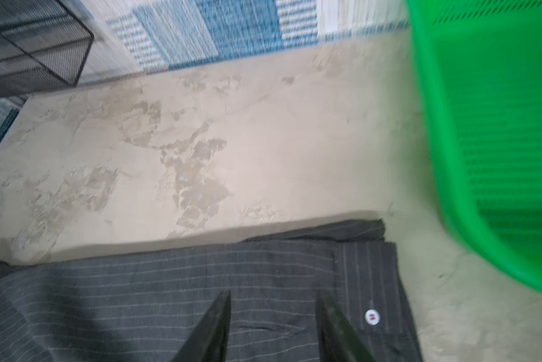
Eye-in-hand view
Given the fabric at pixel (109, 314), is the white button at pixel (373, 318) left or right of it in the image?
right
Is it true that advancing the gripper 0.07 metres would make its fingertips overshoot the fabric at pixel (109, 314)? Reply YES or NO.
NO.
